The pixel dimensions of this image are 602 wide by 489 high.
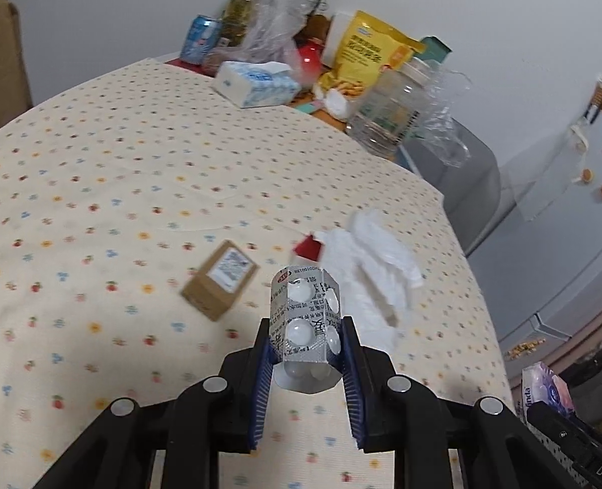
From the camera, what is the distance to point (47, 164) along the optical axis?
214mm

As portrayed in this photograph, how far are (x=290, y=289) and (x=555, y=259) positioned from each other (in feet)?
4.166

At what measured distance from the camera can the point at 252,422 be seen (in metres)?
0.066

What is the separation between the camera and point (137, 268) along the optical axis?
0.200 meters

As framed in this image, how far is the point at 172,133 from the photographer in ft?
1.112

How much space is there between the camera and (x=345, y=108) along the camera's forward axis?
2.246ft

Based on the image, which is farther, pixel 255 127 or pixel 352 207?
pixel 255 127

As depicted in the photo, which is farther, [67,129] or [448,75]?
[448,75]

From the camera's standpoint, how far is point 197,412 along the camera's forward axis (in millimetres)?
64

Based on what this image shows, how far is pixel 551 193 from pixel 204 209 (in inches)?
51.12

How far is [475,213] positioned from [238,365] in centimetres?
115.7

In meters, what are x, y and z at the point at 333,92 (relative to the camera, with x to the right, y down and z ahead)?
(0.084, -0.398, 0.737)

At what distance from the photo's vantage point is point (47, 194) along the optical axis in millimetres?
195

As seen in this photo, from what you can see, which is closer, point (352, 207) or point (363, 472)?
point (363, 472)

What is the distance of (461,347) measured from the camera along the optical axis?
30.9cm

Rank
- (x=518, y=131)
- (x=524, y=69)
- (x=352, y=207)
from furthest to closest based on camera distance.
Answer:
(x=518, y=131), (x=524, y=69), (x=352, y=207)

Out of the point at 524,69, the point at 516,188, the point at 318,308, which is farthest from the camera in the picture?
the point at 516,188

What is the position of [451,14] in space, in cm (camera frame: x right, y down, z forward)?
(50.6, -78.5, 73.9)

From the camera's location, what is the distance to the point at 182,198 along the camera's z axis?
0.889ft

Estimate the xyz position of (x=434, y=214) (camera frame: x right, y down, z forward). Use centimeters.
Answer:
(25.6, -5.8, 55.5)

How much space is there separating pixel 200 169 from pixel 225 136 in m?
0.095

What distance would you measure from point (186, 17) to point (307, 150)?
0.814 m

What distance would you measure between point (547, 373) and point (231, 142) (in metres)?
0.428
